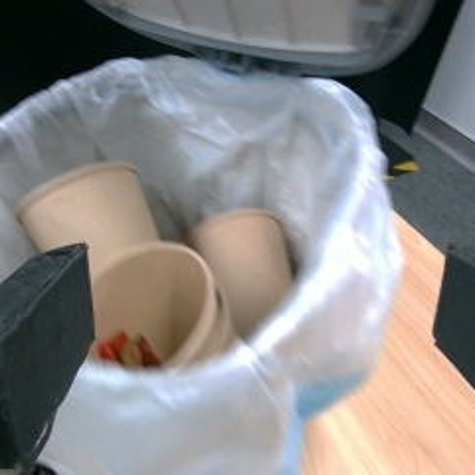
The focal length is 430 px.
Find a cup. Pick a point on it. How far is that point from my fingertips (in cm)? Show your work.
Where the fingertips would meet: at (260, 262), depth ≈ 11.2 cm
Cup: at (86, 206), depth ≈ 22.6 cm
Forward = object depth − fingertip depth = 22.6 − 11.2 = 11.4 cm
Right of the fingertips ≈ -8.2 cm
Down from the fingertips ≈ -2.3 cm
Total distance = √(forward² + right² + down²) = √(11.4² + (-8.2)² + (-2.3)²) = 14.2 cm
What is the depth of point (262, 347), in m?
0.136
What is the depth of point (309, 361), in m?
0.166
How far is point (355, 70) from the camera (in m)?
0.222
